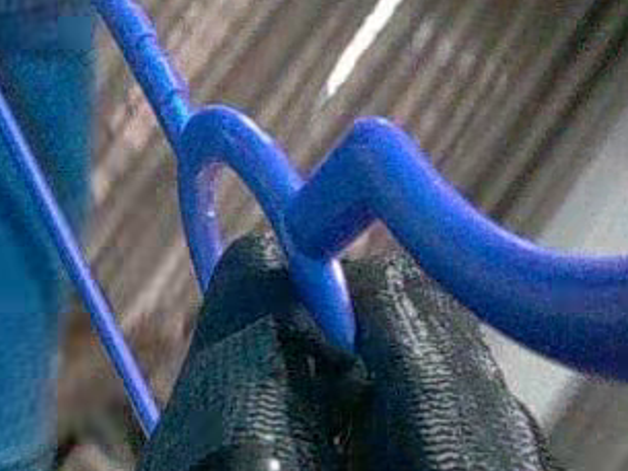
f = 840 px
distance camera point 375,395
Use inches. 2.7 inches
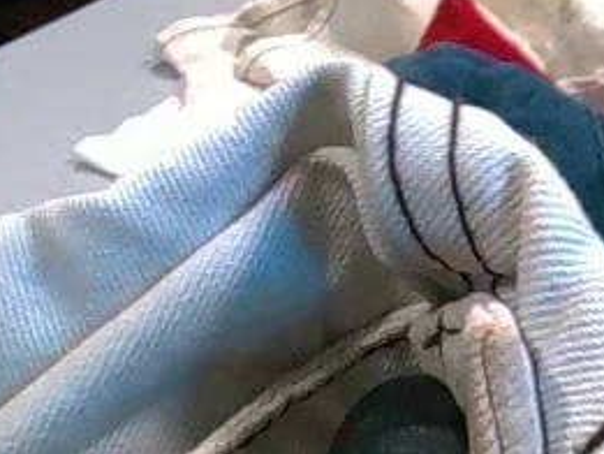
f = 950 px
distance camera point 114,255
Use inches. 3.9 inches
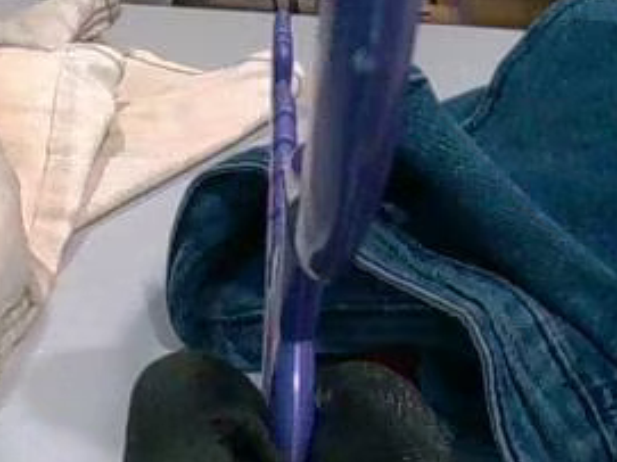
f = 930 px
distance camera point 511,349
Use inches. 9.1 inches
